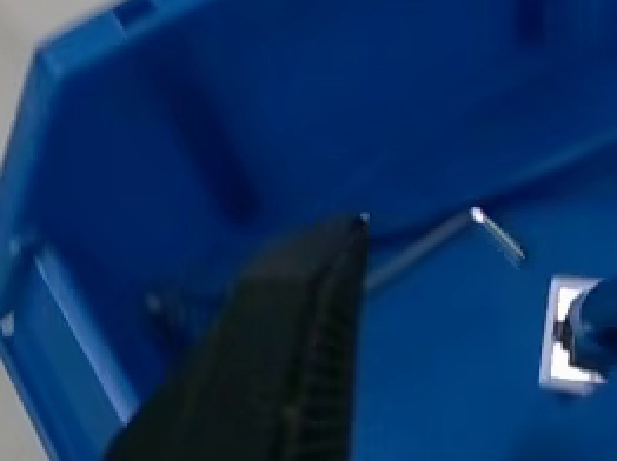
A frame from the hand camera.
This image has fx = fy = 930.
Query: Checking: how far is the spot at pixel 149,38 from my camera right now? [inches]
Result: 6.7 in
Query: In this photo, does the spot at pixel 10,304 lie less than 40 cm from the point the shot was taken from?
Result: Yes
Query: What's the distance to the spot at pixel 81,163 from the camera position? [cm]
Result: 17.7 cm
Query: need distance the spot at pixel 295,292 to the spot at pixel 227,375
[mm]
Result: 11 mm
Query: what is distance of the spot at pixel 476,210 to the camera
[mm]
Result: 214 mm
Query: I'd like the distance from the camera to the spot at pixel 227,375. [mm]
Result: 70 mm
